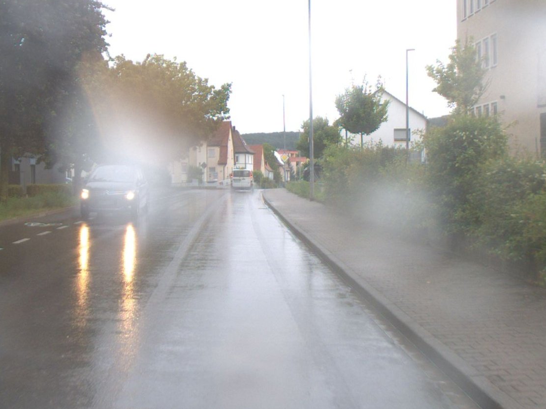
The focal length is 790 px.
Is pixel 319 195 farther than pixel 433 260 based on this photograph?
Yes

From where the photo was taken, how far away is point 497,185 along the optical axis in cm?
1055

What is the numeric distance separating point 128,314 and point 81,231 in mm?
27607

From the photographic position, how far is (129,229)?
25.5 metres

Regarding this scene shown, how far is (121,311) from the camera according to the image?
8402 mm

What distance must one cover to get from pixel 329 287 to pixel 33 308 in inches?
151

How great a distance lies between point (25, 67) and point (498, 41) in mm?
26270

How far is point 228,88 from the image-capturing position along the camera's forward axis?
70.8m

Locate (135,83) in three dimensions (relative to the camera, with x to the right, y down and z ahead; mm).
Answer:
(-6336, -5311, 36300)

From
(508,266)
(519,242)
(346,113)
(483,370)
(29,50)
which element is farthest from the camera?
(346,113)

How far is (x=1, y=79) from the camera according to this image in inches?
935

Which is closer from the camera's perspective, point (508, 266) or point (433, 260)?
point (508, 266)

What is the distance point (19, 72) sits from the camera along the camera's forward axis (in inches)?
942

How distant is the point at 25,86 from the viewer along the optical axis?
24065mm

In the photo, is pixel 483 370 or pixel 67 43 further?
pixel 67 43

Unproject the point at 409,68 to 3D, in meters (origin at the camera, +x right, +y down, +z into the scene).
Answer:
(6.57, -6.30, 38.41)

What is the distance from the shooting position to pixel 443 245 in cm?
1404

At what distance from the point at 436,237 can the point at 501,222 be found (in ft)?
11.8

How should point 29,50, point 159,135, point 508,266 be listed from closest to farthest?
point 508,266 → point 29,50 → point 159,135

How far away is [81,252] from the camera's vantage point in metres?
35.1

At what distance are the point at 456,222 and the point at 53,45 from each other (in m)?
15.5

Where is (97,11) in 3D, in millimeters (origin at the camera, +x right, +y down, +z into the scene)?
(-5619, -5882, 25005)

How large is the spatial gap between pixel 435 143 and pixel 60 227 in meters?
10.6
